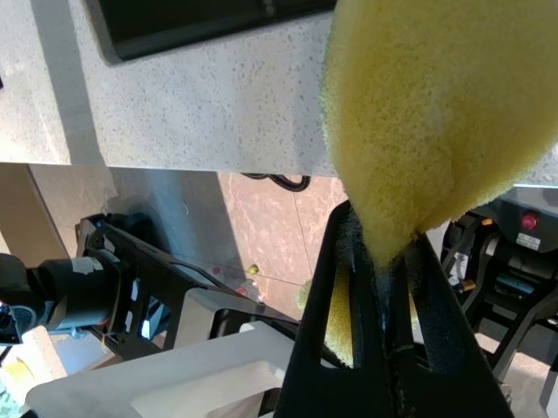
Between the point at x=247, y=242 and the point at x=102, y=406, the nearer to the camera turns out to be the point at x=102, y=406.
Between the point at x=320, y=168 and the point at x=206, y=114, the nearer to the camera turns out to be the point at x=320, y=168.
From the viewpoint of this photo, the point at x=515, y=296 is 38 in away.
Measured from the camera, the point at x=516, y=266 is 39 in away.
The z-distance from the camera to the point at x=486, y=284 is 40 in.
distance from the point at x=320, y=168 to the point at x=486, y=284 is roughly 32 in
